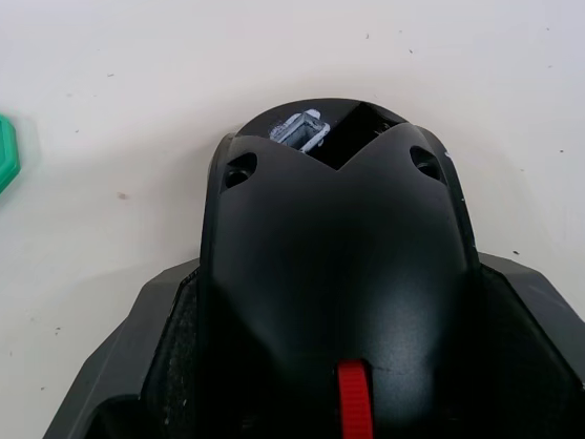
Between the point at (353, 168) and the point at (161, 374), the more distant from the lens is the point at (353, 168).
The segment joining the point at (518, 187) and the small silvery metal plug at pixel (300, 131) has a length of 7 cm.
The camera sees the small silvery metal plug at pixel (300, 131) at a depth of 10 cm.
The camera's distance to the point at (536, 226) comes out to 12 cm.
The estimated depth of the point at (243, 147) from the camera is 10 cm.
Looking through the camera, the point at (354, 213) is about 8 cm away.
